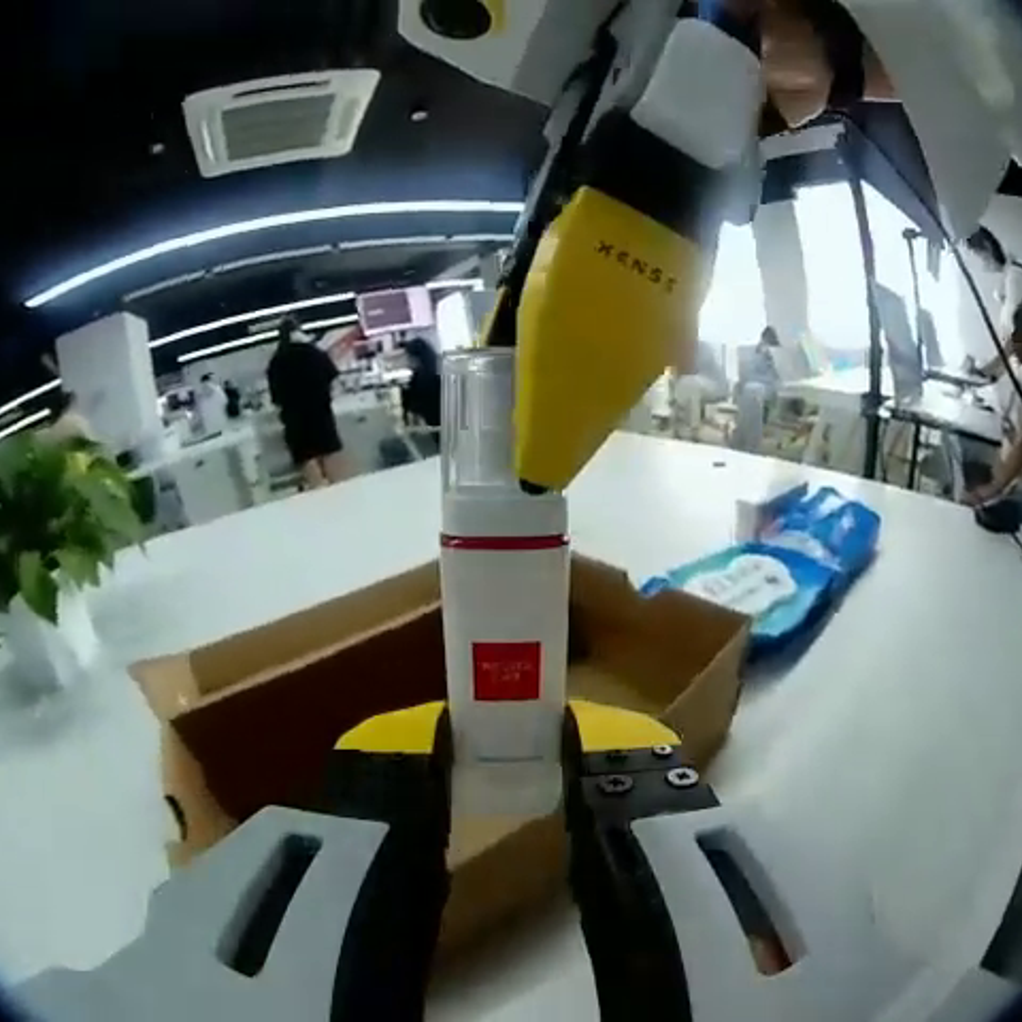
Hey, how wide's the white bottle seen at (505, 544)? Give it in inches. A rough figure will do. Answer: 1 inch
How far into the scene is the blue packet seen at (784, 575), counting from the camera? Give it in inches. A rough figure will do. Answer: 13 inches
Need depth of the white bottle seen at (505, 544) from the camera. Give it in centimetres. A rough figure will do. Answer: 9 centimetres
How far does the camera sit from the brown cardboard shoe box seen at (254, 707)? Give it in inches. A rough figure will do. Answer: 8 inches
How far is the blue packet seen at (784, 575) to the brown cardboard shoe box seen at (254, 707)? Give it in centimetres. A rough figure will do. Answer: 40 centimetres
